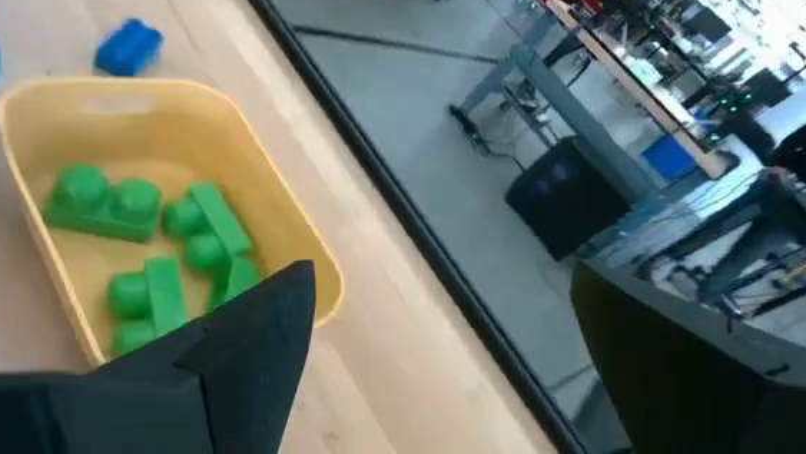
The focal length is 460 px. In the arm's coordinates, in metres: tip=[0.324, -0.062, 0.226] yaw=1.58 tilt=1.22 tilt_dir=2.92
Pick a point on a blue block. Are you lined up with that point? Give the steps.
Blue block: pixel (129, 45)
Where the gripper would land if lowered vertically: below the picture
Error right in the picture ≈ -0.156 m
Error up in the picture ≈ 0.312 m
Picture right, in the arm's axes = (cos(yaw), sin(yaw)) = (cos(1.58), sin(1.58)) = (-0.009, 1.000)
Picture up, in the arm's axes = (-sin(yaw), cos(yaw)) = (-1.000, -0.009)
Move = error right · picture right + error up · picture up = -0.156 · (-0.009, 1.000) + 0.312 · (-1.000, -0.009) = (-0.311, -0.159) m
New position = tip + move = (0.324, -0.062) + (-0.311, -0.159) = (0.013, -0.221) m
Distance to move = √((-0.311)² + (-0.159)²) = 0.349 m
Lined up (within 0.02 m)? 0.349 ≥ 0.02, so no
